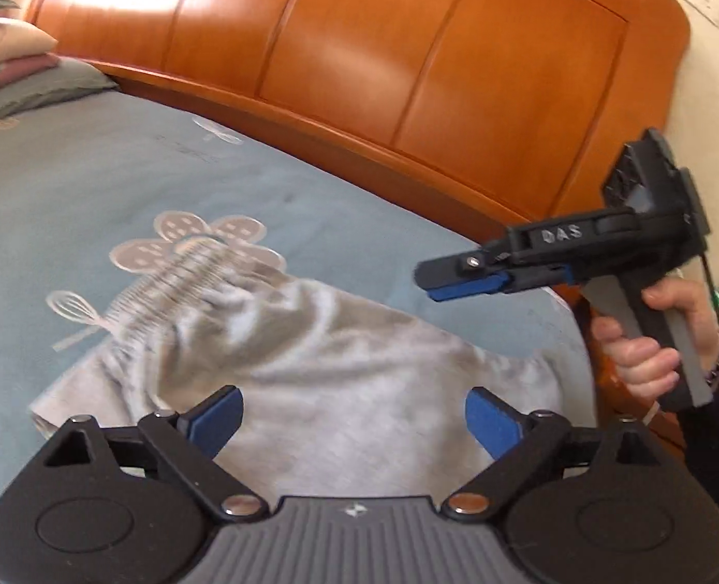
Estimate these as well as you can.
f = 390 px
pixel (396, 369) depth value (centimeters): 20.9
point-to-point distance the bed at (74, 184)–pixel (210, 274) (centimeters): 24.7
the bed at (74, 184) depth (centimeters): 30.6
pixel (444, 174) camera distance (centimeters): 53.2
